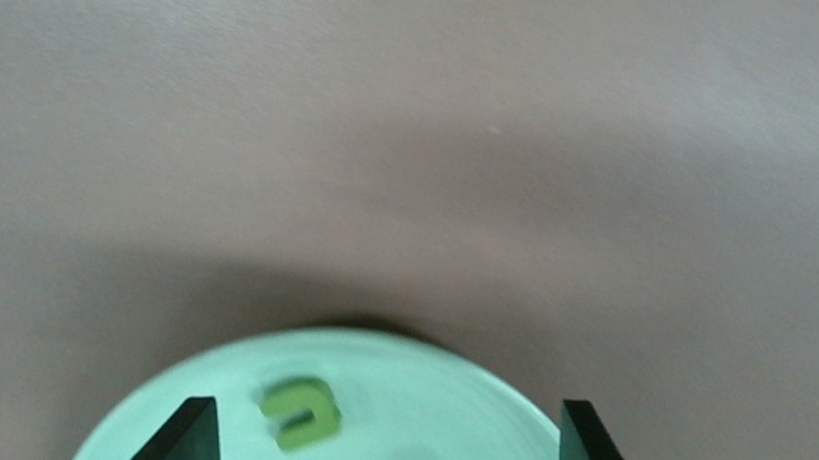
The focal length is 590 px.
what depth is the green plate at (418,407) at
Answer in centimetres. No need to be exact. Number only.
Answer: 22
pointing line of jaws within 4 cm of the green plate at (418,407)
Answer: Yes.
